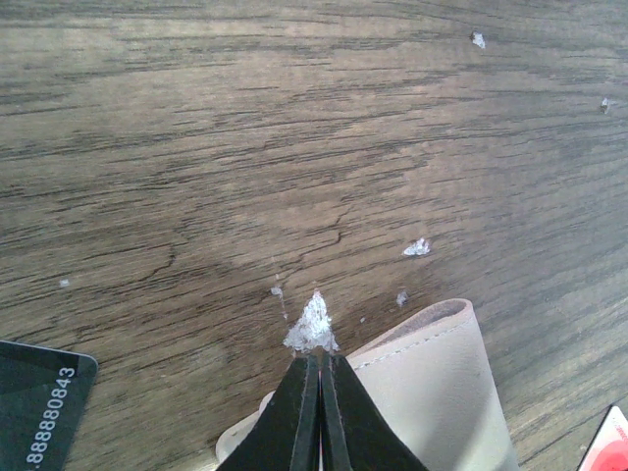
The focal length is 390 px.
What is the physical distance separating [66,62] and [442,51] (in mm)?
106

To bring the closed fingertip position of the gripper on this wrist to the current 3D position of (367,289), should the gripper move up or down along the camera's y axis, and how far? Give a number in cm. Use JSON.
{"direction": "up", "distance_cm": 2.0}

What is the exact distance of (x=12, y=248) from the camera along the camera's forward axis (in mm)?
77

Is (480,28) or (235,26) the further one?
(480,28)

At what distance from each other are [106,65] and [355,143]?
0.211 ft

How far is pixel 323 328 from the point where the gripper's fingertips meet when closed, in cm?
1.6

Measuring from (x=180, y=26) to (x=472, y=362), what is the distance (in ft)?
0.392

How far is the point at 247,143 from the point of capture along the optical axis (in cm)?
9.7

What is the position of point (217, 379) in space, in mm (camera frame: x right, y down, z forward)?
(-25, 35, 95)

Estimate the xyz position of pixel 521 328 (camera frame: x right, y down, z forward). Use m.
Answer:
(0.077, 0.034, 0.144)

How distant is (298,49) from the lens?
0.336 feet

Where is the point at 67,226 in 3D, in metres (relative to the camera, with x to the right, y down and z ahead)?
(-0.053, -0.003, 0.081)

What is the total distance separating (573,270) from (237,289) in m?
0.138

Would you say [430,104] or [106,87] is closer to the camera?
[106,87]

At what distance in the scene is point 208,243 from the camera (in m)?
0.094

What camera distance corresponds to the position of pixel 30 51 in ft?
0.254

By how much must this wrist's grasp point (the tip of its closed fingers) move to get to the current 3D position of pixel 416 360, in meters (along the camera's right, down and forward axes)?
(0.026, -0.001, 0.010)

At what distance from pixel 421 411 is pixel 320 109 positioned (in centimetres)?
8.8

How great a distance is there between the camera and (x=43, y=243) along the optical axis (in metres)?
0.079

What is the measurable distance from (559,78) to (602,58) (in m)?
0.031

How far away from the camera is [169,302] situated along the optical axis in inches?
3.55

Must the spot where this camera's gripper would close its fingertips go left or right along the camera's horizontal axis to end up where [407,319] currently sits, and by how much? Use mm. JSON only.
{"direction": "right", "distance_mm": 27}

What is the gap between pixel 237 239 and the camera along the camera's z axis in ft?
0.318

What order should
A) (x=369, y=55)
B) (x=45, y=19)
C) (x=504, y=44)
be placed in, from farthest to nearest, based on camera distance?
(x=504, y=44) > (x=369, y=55) > (x=45, y=19)

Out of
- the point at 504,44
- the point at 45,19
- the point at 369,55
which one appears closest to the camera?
the point at 45,19

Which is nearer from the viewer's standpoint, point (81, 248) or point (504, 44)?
point (81, 248)

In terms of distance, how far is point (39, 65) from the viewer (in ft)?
0.256
